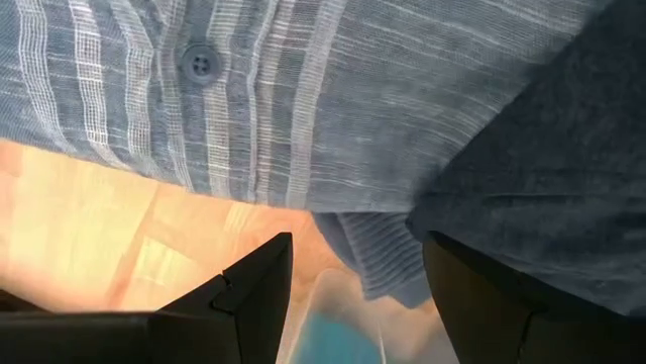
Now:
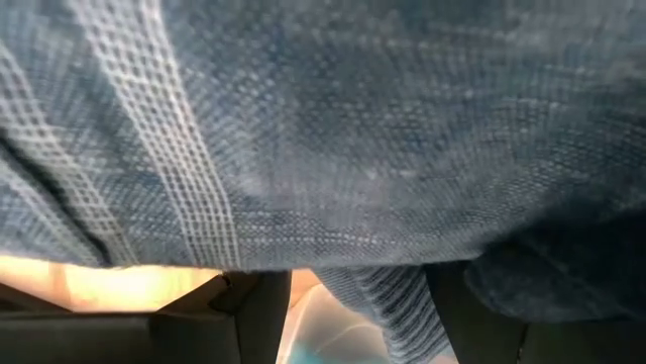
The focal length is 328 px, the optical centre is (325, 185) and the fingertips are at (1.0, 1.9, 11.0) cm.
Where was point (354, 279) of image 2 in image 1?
[345, 231]
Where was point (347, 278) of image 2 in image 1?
[341, 231]
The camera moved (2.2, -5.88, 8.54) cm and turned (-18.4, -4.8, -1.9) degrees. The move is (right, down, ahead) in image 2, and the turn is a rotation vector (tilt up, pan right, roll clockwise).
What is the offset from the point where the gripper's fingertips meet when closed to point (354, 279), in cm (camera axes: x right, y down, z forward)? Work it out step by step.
In image 1: (345, 231)
Lens distortion: small
With the camera's turn undone = (345, 231) rotated by (18.4, 4.8, 1.9) degrees = (373, 126)
Parallax in y = 126 - 279 = -153 px
Pixels from centre = 126 - 185 = -59 px
Depth = (focal length · move down - pixels from centre · move ahead) / parallax = (328 · (-5.88) - (-59) · 8.54) / (-153) = (-1928.64 - (-503.86)) / (-153) = -1424.78 / (-153) = 9.3 cm
Right of the camera = (x - centre x) · depth / focal length = (354 - 325) · 9.3 / 328 = 0.8 cm
Down from the camera = (y - centre y) · depth / focal length = (279 - 185) · 9.3 / 328 = 2.7 cm
From the fingertips = (right, down, depth) - fingertips = (0.8, 2.7, 9.3) - (1.0, 1.9, 11.0) = (-0.2, 0.8, -1.7) cm
Between the fingers? yes
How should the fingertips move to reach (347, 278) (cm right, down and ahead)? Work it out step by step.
In image 1: (341, 231)
Lens distortion: small
With the camera's turn undone = (341, 231) rotated by (18.4, 4.8, 1.9) degrees = (369, 126)
Parallax in y = 126 - 278 = -152 px
Pixels from centre = 126 - 185 = -59 px
Depth = (focal length · move down - pixels from centre · move ahead) / parallax = (328 · (-5.88) - (-59) · 8.54) / (-152) = (-1928.64 - (-503.86)) / (-152) = -1424.78 / (-152) = 9.4 cm
Right of the camera = (x - centre x) · depth / focal length = (347 - 325) · 9.4 / 328 = 0.6 cm
Down from the camera = (y - centre y) · depth / focal length = (278 - 185) · 9.4 / 328 = 2.7 cm
From the fingertips = (right, down, depth) - fingertips = (0.6, 2.7, 9.4) - (1.0, 1.9, 11.0) = (-0.4, 0.8, -1.6) cm
Between the fingers? yes
